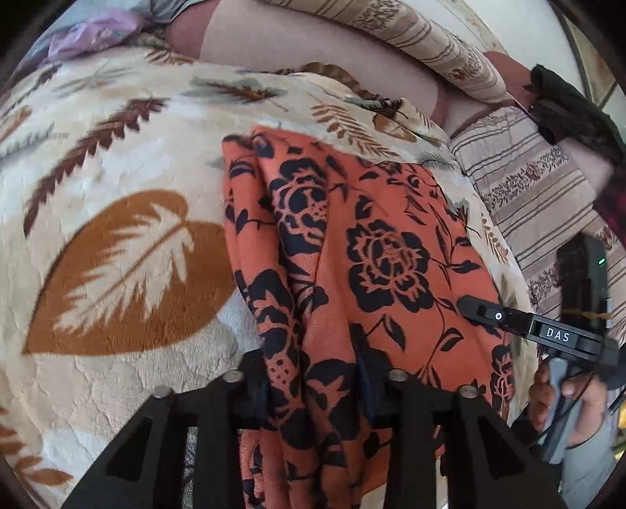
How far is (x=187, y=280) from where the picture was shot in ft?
0.428

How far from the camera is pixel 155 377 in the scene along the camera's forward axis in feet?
0.314

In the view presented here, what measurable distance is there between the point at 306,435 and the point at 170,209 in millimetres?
161

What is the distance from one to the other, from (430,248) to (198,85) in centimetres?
36.1

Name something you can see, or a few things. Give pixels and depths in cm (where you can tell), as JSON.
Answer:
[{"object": "orange floral cloth", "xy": [376, 251], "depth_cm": 14.2}, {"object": "striped cushion", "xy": [540, 188]}, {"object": "leaf-patterned blanket", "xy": [117, 255], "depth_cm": 11.6}]

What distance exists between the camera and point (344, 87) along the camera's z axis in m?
0.410

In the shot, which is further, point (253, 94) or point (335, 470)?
point (253, 94)

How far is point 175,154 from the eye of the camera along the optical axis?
171 millimetres

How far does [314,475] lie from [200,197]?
0.610 ft

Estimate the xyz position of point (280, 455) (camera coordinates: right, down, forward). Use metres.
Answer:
(-0.013, 0.077, 0.077)

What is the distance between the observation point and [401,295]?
137 mm

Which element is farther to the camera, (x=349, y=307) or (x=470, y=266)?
(x=470, y=266)

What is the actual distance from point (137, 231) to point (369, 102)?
1.670 ft

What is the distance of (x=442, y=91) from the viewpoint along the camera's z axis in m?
0.511

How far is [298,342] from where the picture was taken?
0.095 m

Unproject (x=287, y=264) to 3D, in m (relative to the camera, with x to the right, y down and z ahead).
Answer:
(-0.011, -0.002, 0.111)

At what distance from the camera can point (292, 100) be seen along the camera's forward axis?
310 mm

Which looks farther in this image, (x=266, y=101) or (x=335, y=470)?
(x=266, y=101)
